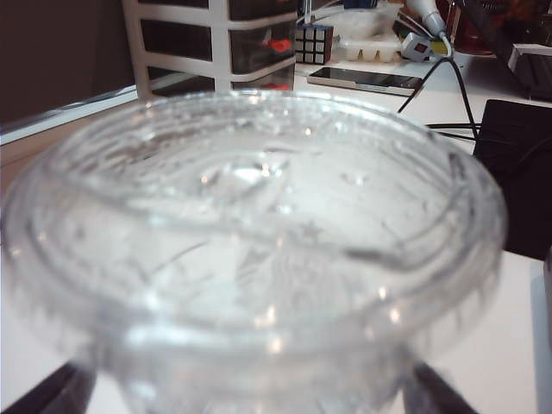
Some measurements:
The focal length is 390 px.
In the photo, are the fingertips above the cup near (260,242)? No.
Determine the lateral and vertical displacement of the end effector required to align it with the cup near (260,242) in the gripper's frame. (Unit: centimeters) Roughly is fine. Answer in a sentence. In the tool frame, pointing the fingers straight at the cup near (260,242) calls for a shift of 1 cm to the left and 7 cm down.
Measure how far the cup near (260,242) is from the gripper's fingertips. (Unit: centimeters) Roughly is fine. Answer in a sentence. The cup near (260,242) is located 17 cm from the end effector's fingertips.
